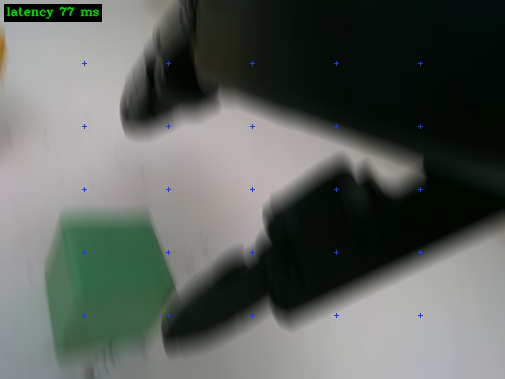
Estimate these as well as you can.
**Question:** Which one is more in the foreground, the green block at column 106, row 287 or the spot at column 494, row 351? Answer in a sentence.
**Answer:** Looking at the green block at column 106, row 287 and the spot at column 494, row 351, the camera sits closer to the green block at column 106, row 287.

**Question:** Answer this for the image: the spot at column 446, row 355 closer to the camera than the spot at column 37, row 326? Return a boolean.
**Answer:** False

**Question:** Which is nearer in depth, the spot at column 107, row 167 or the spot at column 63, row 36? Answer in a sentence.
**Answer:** The spot at column 107, row 167 and the spot at column 63, row 36 differ in depth, and the closer of them is the spot at column 107, row 167.

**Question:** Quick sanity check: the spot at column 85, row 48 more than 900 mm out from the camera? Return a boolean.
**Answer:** False

